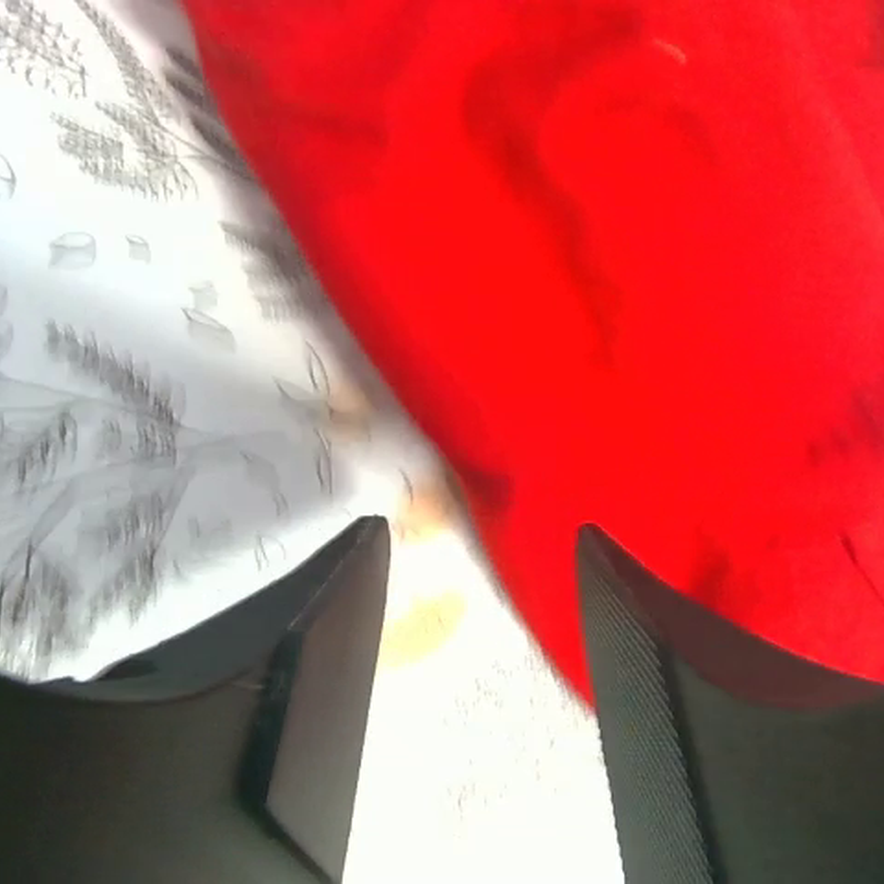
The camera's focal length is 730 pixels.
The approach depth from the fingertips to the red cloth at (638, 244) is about 2.9 inches.
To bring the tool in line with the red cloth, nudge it right.
